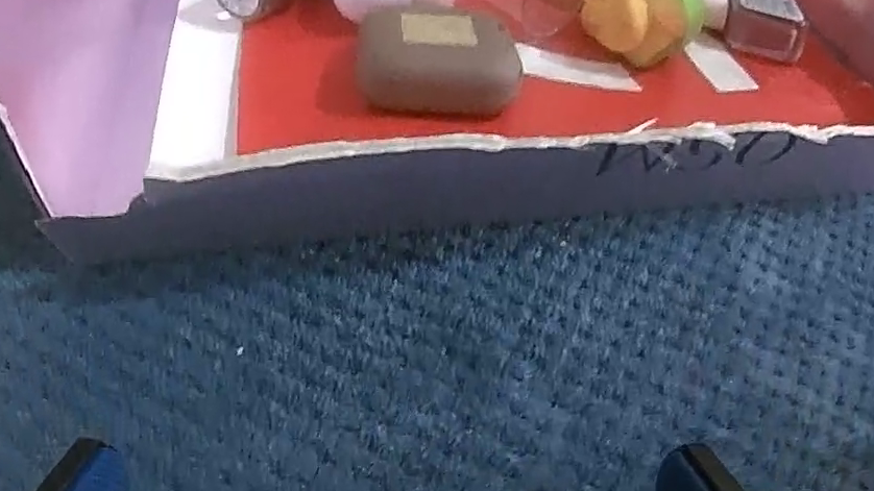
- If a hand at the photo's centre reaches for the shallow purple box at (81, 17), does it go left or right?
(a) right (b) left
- (b)
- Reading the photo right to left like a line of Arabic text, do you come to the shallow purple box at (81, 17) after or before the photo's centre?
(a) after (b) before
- (a)
